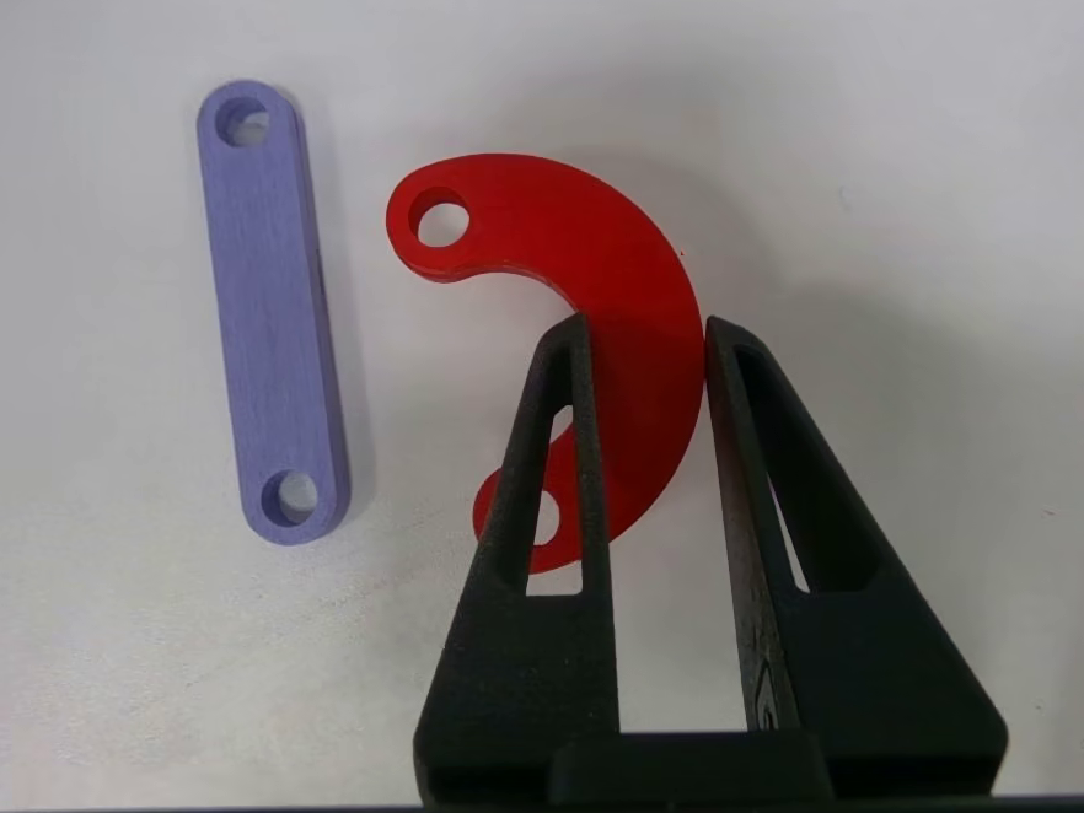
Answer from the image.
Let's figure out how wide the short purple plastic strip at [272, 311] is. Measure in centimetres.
About 2.0 centimetres.
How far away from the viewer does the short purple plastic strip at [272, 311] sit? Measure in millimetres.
About 144 millimetres.
